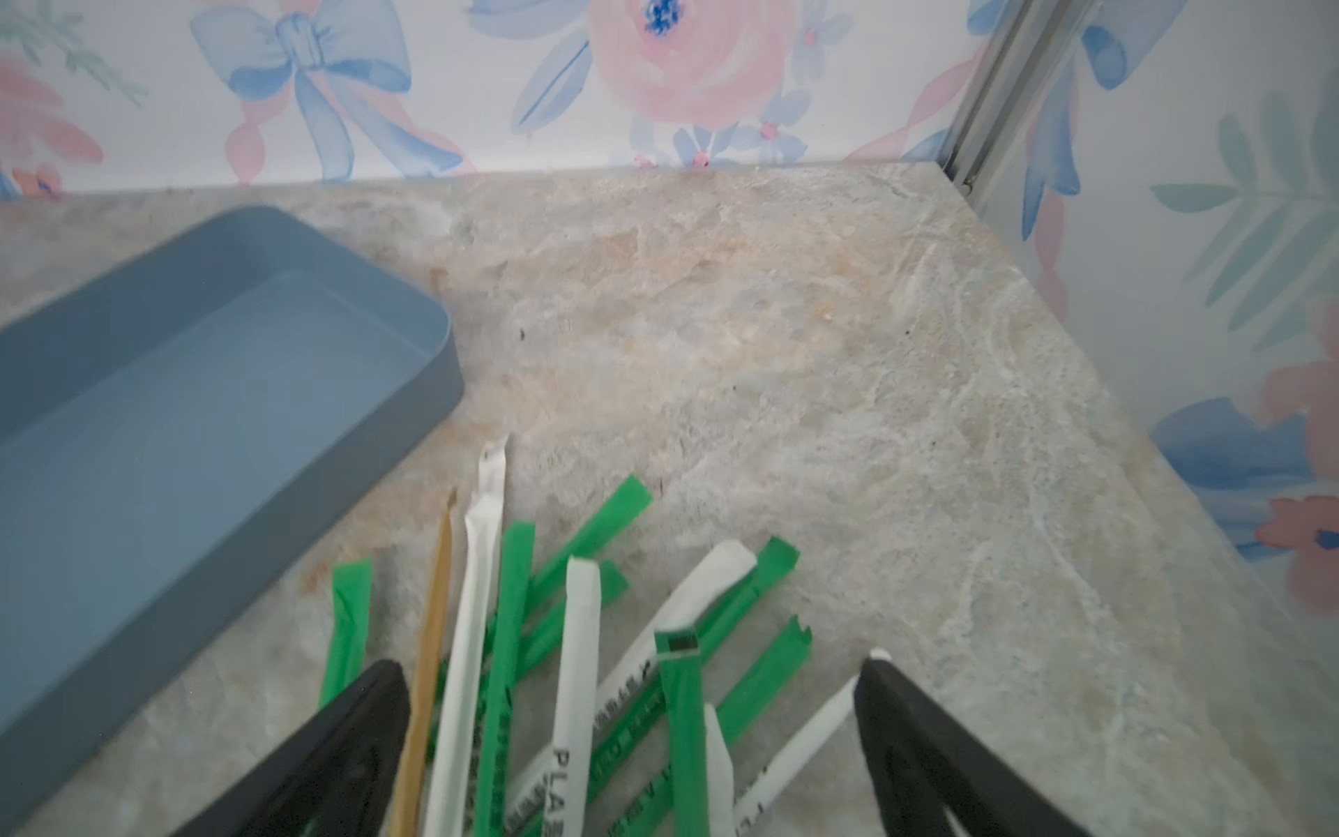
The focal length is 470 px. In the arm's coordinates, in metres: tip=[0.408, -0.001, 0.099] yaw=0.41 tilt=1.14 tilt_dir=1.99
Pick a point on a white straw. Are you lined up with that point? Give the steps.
White straw: at (453, 725)
Where the gripper would land, going straight down: (648, 740)
Error right in the image ≈ -0.065 m
Error up in the image ≈ 0.003 m
Image right, in the arm's axes = (cos(yaw), sin(yaw)) = (cos(0.41), sin(0.41)) = (0.917, 0.399)
Image up, in the arm's axes = (-sin(yaw), cos(yaw)) = (-0.399, 0.917)
Move = error right * image right + error up * image up = -0.065 * (0.917, 0.399) + 0.003 * (-0.399, 0.917) = (-0.061, -0.023) m
Target = tip + move = (0.408, -0.001) + (-0.061, -0.023) = (0.347, -0.024) m
Distance to move = sqrt((-0.061)^2 + (-0.023)^2) = 0.065 m
Lined up (within 0.02 m)? 0.065 >= 0.02, so no
